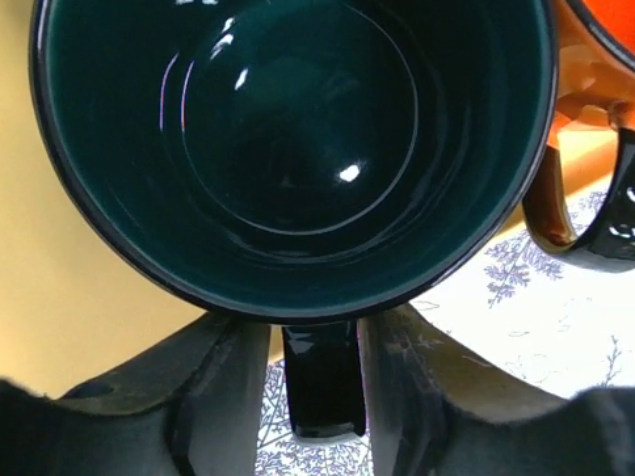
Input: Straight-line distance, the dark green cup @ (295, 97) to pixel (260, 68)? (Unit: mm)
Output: The distance is about 10 millimeters.
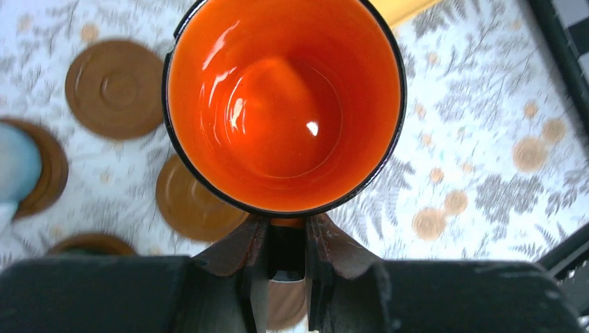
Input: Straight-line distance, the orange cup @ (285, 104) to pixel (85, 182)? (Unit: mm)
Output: The distance is about 285 millimeters.
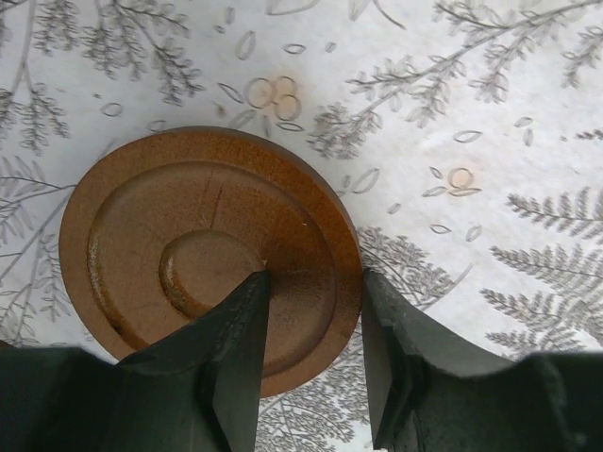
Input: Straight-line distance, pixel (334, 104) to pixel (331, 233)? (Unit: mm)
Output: The distance is about 42 millimeters.
